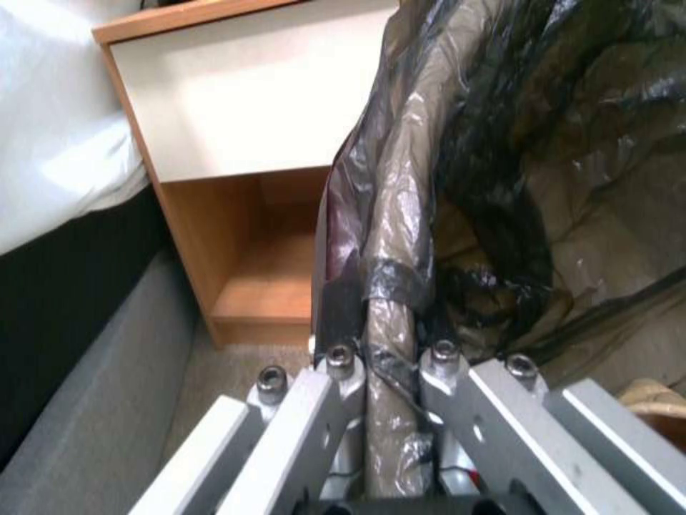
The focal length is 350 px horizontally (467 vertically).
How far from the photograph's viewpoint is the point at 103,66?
427 mm

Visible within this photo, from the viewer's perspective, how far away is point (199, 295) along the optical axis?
58.5cm

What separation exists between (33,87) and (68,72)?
42mm

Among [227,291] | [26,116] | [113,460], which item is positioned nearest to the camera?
[26,116]

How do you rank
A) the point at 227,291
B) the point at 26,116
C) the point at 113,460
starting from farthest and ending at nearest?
1. the point at 227,291
2. the point at 113,460
3. the point at 26,116

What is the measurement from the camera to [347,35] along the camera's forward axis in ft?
1.18

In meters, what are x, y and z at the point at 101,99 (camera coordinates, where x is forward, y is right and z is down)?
(0.428, -0.298, -0.149)

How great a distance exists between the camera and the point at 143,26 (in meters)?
0.39

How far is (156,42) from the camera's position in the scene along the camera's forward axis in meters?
0.40

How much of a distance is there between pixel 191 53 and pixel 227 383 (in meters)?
0.40

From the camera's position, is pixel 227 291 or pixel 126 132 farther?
pixel 227 291

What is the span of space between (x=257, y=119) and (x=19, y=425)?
36.1cm

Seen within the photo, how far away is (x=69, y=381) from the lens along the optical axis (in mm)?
419

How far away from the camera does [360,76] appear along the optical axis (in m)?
0.38

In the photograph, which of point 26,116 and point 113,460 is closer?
point 26,116

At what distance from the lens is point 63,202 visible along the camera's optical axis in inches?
15.07

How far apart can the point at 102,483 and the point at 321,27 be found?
48.2cm

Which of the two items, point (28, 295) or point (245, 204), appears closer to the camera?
point (28, 295)

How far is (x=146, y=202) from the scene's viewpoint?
1.670 ft

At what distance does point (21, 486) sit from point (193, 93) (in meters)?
0.36

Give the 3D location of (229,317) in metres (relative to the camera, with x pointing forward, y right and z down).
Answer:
(0.608, -0.196, 0.075)

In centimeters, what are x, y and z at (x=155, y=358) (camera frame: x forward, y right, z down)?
(53.6, -28.7, 11.4)

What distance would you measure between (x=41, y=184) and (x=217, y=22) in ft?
0.74
